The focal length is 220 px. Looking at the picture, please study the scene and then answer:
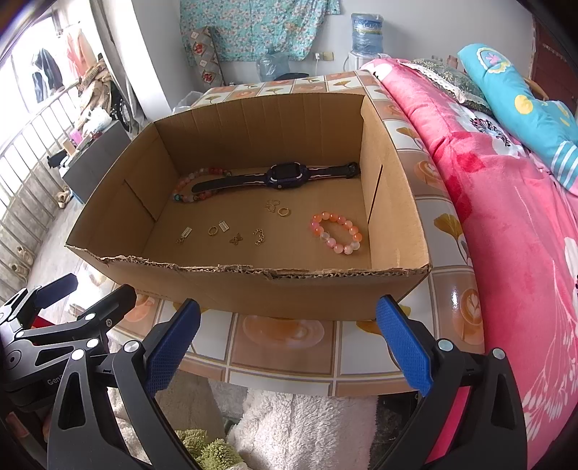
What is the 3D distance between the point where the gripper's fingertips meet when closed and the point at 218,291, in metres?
0.050

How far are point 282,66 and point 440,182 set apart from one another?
182.5cm

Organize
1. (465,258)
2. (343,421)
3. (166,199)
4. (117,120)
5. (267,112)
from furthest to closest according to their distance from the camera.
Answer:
(117,120), (166,199), (267,112), (465,258), (343,421)

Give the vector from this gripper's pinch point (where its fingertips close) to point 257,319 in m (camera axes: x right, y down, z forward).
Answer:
(-0.029, 0.040, 0.072)

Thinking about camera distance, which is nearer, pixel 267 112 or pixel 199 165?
pixel 267 112

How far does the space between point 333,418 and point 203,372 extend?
0.131m

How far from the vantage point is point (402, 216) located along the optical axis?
0.128 metres

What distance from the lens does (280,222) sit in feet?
0.849

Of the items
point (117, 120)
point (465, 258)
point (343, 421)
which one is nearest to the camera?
point (343, 421)

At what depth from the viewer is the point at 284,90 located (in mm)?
525

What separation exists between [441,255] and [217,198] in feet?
0.948

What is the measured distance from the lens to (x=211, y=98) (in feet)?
1.849

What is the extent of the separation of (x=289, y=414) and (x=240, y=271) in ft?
0.538

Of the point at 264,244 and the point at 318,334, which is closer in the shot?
the point at 318,334

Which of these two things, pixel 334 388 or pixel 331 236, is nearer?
pixel 334 388

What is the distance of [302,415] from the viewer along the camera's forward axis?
6.31 inches

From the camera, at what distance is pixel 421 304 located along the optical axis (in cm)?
17.9

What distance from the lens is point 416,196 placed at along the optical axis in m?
0.244

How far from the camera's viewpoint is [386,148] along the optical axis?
0.157 m

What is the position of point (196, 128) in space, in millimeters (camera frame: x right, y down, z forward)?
(-127, -156, 268)

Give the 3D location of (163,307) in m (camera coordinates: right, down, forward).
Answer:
(-0.139, 0.078, 0.217)

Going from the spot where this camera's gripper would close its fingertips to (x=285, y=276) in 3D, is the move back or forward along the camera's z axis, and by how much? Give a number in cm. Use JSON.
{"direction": "back", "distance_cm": 2.3}

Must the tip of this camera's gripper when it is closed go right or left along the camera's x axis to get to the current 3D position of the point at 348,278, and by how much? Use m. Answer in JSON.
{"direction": "right", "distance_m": 0.028}

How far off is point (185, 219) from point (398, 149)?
33.3cm

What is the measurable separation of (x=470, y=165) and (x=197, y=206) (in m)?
0.409

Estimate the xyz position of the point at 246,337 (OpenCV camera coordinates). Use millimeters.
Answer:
(-37, 93, 192)

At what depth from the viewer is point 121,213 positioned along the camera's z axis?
0.219 m
